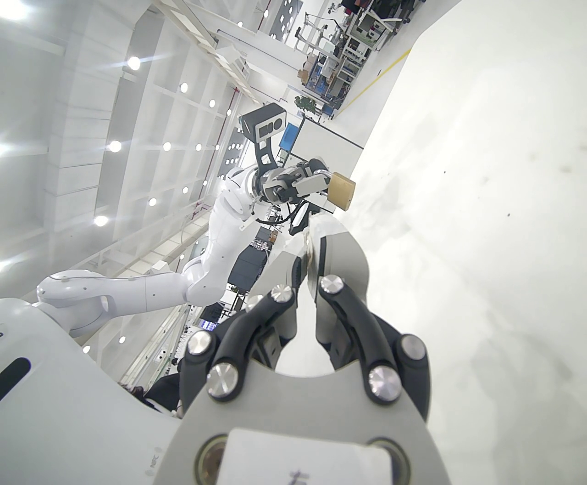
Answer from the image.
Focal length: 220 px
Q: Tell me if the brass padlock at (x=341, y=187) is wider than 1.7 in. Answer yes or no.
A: No
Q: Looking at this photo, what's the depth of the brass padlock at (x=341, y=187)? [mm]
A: 270
